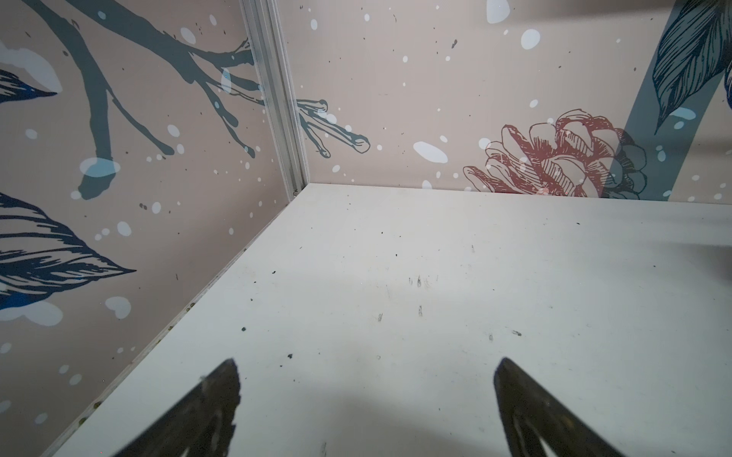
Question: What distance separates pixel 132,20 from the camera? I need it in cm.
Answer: 26.0 cm

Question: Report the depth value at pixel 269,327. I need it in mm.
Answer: 249 mm

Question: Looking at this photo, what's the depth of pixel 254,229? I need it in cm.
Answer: 46.0 cm

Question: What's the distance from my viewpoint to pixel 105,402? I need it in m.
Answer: 0.204 m

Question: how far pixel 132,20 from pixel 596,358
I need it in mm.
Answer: 515 mm

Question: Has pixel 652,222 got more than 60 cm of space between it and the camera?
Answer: no

